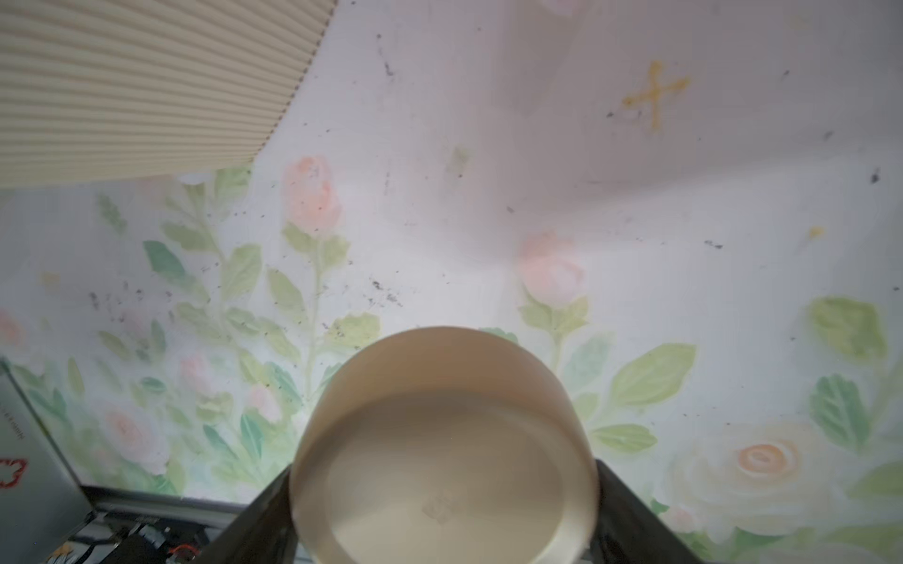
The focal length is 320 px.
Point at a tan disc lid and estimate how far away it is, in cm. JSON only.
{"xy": [442, 463], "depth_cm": 7.1}
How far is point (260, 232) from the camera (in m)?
0.234
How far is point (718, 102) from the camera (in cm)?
14.4
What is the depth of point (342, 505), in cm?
7.6
